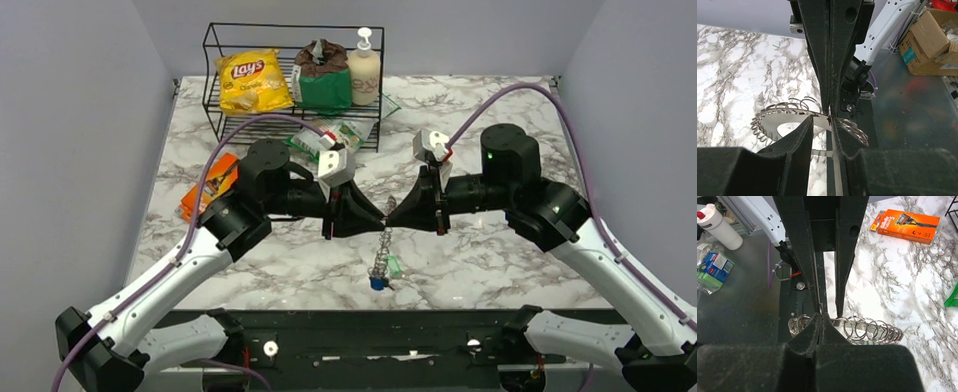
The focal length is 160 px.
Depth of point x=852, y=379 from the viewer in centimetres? ~3.0 cm
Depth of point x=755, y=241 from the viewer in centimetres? ~70.2 cm
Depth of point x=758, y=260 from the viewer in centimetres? ~65.1 cm
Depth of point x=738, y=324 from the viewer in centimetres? ~54.5 cm
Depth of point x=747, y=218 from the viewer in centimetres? ~70.0 cm
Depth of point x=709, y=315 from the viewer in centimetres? ~58.6 cm
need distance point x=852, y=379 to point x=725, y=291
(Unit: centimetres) ~71.5 cm
